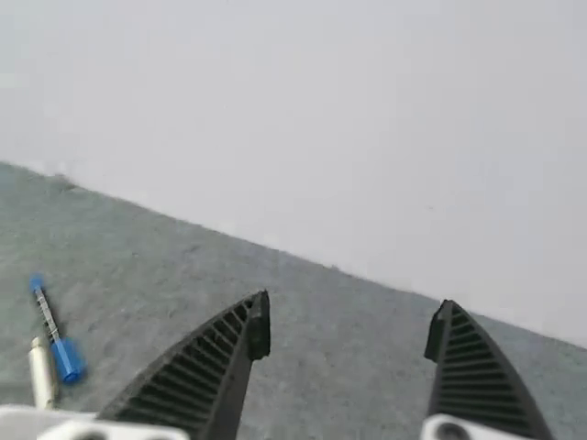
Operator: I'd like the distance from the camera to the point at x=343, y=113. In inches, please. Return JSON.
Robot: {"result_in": 19.9}
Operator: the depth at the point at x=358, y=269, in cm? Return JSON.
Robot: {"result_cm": 58.3}
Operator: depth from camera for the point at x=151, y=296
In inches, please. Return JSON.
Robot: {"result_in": 17.6}
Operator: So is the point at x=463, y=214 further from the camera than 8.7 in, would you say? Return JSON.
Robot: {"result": true}
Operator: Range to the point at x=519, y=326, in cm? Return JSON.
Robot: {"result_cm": 56.4}
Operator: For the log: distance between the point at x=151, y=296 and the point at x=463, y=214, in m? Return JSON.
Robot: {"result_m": 0.384}
